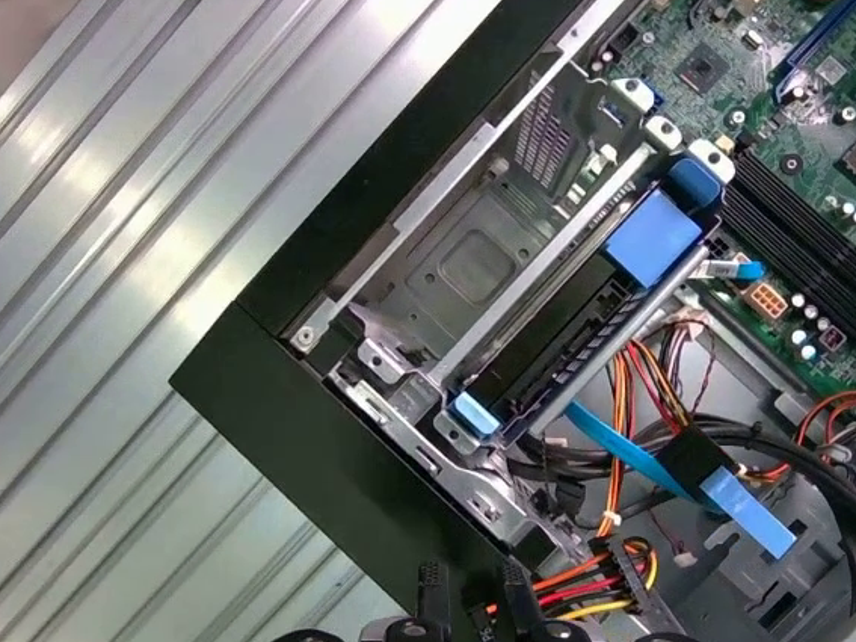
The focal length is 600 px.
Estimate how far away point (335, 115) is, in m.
0.364
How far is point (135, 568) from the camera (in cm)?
37.9
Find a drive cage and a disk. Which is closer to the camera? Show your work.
Drive cage: pixel (476, 259), depth ~ 35.3 cm
Disk: pixel (597, 327), depth ~ 20.2 cm
Depths: 20.2 < 35.3
Closer: disk
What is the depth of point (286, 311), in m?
0.189
